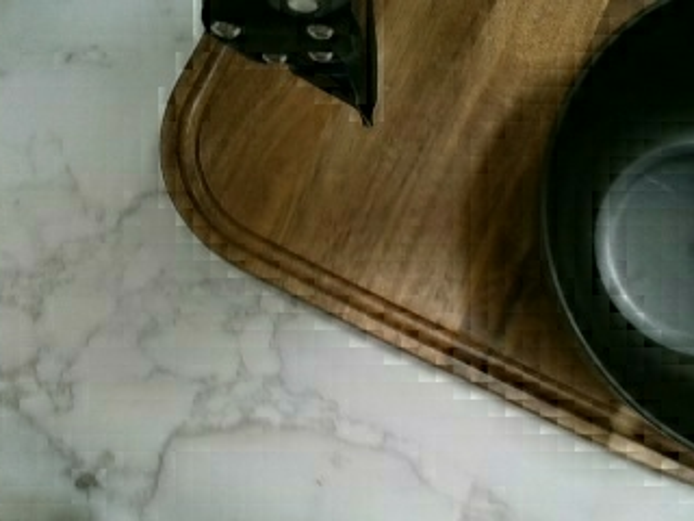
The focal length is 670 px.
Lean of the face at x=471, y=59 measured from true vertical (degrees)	89
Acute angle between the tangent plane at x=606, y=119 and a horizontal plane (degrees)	59
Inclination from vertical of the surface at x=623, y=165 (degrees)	59
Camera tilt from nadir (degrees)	8
